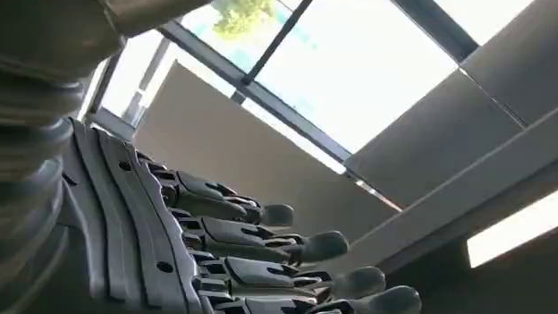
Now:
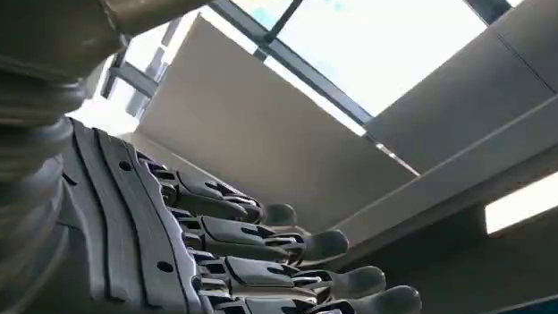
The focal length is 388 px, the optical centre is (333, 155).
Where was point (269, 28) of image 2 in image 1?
[247, 71]
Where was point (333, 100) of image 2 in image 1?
[311, 139]
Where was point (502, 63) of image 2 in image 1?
[474, 98]
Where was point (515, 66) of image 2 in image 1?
[487, 101]
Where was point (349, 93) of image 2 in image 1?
[328, 131]
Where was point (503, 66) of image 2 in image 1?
[476, 101]
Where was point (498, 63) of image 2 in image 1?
[471, 99]
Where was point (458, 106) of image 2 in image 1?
[435, 140]
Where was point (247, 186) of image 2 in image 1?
hidden
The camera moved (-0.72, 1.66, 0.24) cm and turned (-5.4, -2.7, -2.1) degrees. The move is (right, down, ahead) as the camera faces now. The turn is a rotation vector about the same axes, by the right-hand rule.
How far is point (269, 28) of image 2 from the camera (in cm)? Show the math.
Same point in image 1: (247, 71)
Lens distortion: small
Corrected for the turn = (247, 71) rotated by (5.4, 2.7, 2.1) degrees = (268, 30)
Parallax in y = 30 − 28 = 2 px, too small to triangulate
Depth ≈ 337.5 cm
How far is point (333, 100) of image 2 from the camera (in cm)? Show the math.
Same point in image 1: (311, 139)
Lens distortion: small
Corrected for the turn = (311, 139) rotated by (5.4, 2.7, 2.1) degrees = (330, 102)
Parallax in x = 330 − 333 = -3 px, too small to triangulate
Depth ≈ 363.3 cm
